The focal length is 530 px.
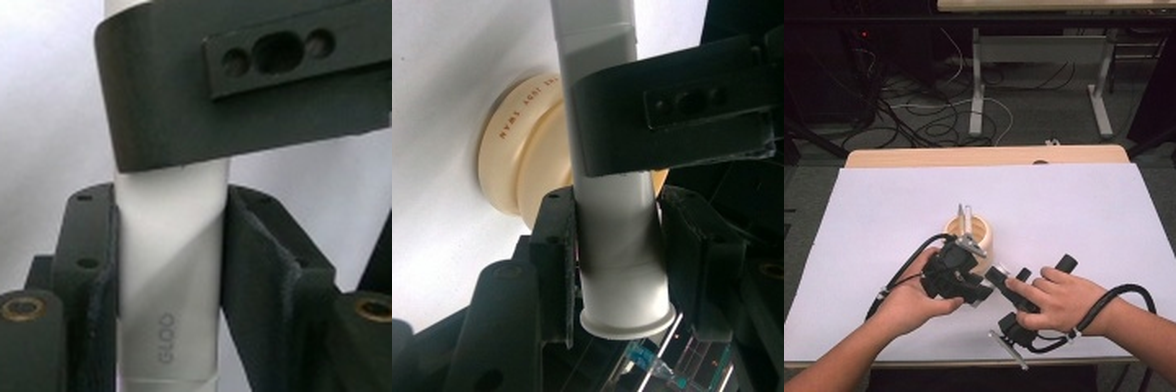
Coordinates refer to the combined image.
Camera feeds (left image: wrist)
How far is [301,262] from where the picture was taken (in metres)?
0.080

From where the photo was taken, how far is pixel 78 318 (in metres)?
0.075

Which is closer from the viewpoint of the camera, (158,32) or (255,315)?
(158,32)

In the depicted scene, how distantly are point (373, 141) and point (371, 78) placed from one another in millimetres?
197

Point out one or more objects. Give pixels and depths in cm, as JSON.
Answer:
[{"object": "white glue stick", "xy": [170, 286], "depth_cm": 9.9}]

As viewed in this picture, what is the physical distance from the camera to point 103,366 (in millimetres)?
79

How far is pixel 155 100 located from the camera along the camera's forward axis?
0.246 ft

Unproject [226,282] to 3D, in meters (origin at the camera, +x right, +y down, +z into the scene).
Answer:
(0.006, 0.017, 0.104)

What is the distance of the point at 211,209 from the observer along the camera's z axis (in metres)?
0.098

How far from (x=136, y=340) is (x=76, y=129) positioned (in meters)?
0.137

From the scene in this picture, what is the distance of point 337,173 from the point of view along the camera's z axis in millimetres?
250

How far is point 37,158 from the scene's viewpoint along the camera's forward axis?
21.1 cm

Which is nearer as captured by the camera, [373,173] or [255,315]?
[255,315]

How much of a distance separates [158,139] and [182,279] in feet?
0.106

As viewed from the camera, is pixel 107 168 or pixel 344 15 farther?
pixel 107 168

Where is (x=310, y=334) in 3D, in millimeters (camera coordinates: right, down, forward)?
(17, 21, 80)

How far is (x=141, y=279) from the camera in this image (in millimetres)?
99
